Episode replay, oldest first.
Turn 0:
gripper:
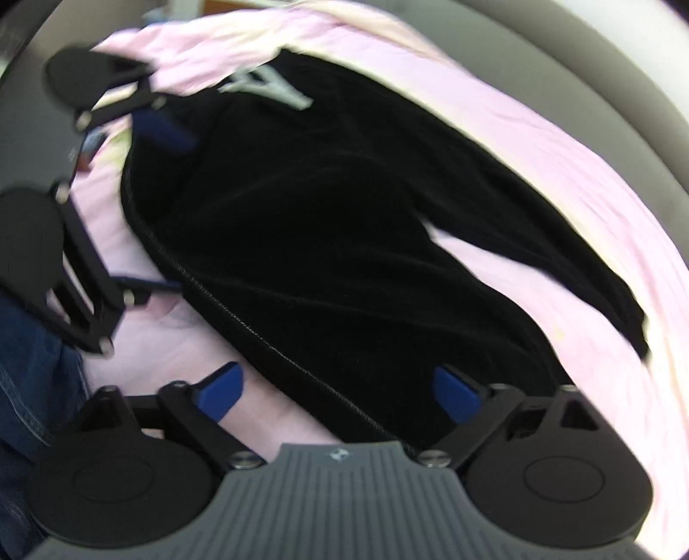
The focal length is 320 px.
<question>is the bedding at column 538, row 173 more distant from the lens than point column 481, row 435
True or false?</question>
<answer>true</answer>
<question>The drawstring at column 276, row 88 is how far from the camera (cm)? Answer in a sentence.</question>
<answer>The camera is 47.6 cm from the drawstring at column 276, row 88.</answer>
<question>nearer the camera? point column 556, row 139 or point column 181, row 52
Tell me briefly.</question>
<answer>Point column 181, row 52.</answer>
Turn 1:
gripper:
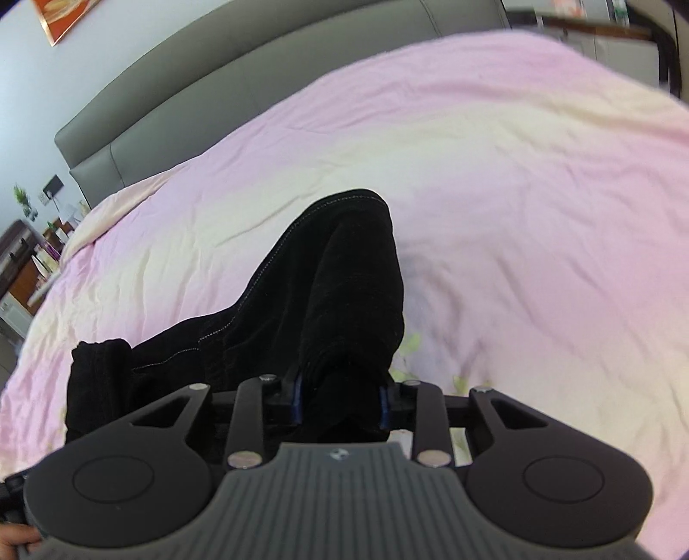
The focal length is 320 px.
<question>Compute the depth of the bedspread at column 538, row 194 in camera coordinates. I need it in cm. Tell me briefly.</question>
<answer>Close to 26.6 cm.</answer>
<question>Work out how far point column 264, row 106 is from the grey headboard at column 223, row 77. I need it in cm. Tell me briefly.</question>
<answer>Around 18.7 cm, point to point.</answer>
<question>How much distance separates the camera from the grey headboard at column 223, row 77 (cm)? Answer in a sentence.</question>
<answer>I'd estimate 80.7 cm.</answer>
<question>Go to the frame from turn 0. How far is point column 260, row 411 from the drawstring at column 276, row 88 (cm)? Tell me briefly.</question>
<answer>Looks like 51.8 cm.</answer>
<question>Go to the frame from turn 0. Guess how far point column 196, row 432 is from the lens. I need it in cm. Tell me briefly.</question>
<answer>About 6.4 cm from the camera.</answer>
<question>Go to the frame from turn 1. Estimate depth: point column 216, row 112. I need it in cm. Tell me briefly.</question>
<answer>86.9 cm or so.</answer>
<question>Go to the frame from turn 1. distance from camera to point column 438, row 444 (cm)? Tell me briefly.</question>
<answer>Roughly 6.1 cm.</answer>
